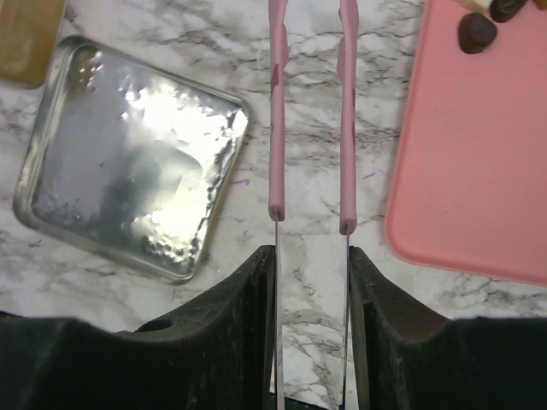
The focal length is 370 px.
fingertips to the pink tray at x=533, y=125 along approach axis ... 18.3 centimetres
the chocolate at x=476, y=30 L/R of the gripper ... right
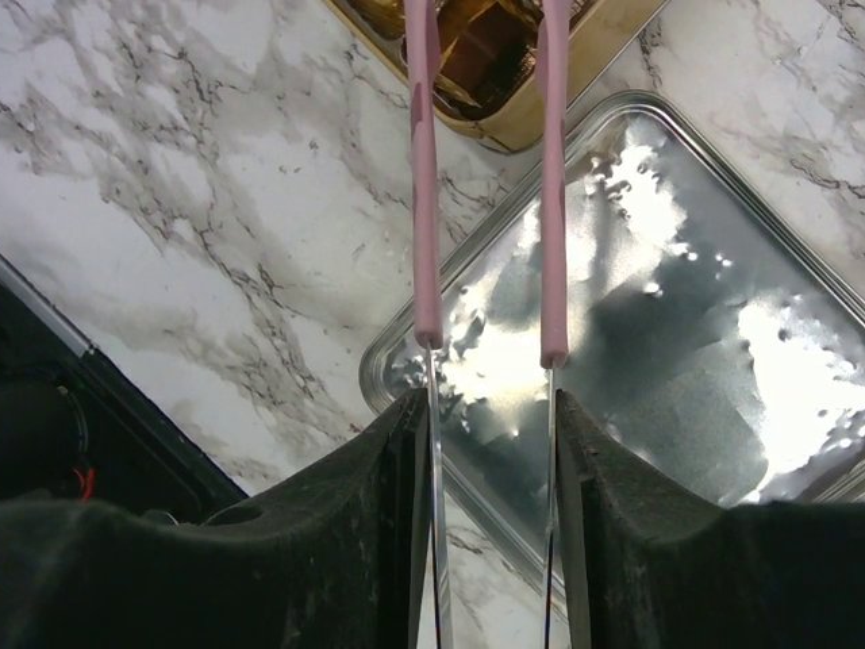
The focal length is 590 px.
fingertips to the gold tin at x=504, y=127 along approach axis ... 11.2 centimetres
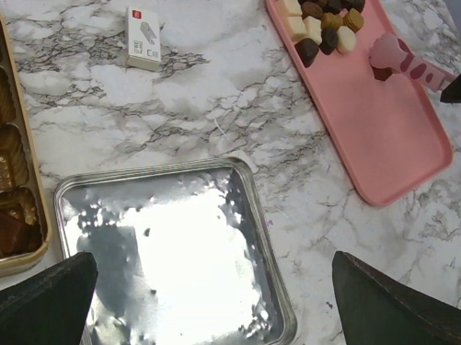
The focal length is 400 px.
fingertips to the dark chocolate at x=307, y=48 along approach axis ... 37.4 centimetres
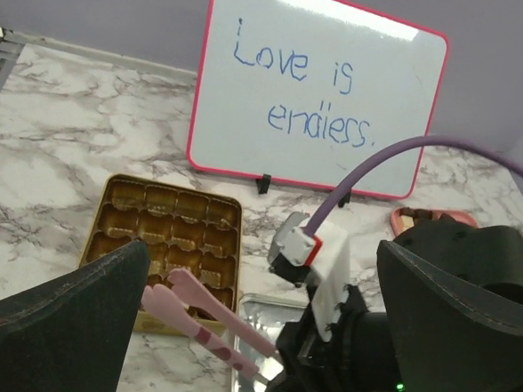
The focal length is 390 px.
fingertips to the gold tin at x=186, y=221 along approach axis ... 22.2 centimetres
